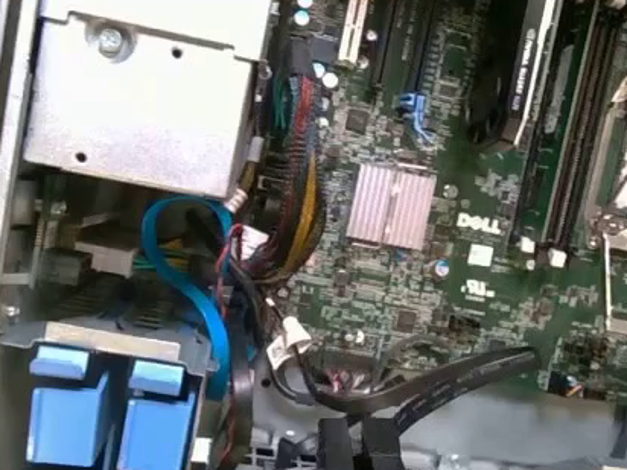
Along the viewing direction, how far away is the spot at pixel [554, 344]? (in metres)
0.36 metres
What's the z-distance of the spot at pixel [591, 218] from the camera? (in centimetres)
35 centimetres
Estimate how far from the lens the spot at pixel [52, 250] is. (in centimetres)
21 centimetres
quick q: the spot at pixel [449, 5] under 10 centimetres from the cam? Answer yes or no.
No
